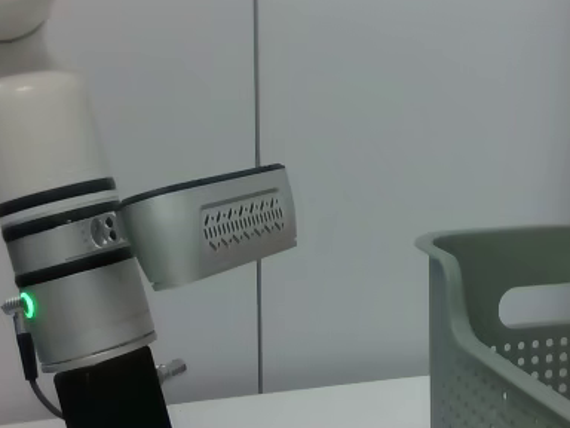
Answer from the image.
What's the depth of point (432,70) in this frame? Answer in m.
0.841 metres
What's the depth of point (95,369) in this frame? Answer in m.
0.434 metres
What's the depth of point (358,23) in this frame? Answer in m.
0.814 metres
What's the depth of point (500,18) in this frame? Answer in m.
0.846 metres
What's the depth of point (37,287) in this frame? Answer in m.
0.435 metres
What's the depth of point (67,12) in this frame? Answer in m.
0.752 metres
